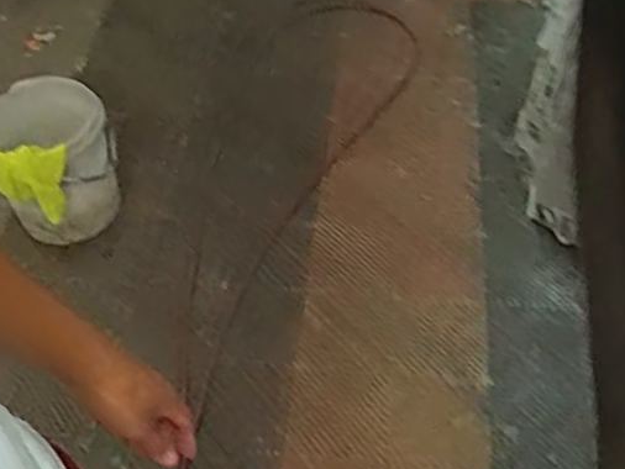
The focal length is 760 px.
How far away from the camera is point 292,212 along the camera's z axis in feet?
6.538

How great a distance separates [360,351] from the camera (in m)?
1.679

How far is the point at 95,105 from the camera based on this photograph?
177.1 cm

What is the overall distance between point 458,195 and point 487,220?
10.4 centimetres

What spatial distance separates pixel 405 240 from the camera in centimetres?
186.2

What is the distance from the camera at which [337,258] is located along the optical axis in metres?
1.835

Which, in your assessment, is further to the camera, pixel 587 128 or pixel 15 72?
pixel 15 72

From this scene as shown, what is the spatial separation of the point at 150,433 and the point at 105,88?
6.011 feet

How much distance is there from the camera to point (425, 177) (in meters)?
1.961

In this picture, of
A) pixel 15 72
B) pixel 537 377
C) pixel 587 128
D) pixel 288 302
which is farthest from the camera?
pixel 15 72

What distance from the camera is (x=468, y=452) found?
1.527 m

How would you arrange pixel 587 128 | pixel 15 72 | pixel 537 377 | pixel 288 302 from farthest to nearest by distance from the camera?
pixel 15 72 → pixel 288 302 → pixel 537 377 → pixel 587 128

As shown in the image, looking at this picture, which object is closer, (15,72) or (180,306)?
(180,306)

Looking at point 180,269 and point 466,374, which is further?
point 180,269

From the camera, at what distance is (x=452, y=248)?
1.839 m

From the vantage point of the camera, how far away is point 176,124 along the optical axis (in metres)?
2.200

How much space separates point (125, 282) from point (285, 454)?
604mm

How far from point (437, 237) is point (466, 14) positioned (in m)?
0.898

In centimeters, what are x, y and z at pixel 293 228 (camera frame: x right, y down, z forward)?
(-4.8, -1.4, 191.3)

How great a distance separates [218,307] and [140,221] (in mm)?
346

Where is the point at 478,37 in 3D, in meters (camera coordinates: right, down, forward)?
(0.511, -0.606, 2.340)

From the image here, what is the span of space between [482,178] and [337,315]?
534mm

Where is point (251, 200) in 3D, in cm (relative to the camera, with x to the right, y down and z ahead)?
(-16.5, -9.1, 205.0)
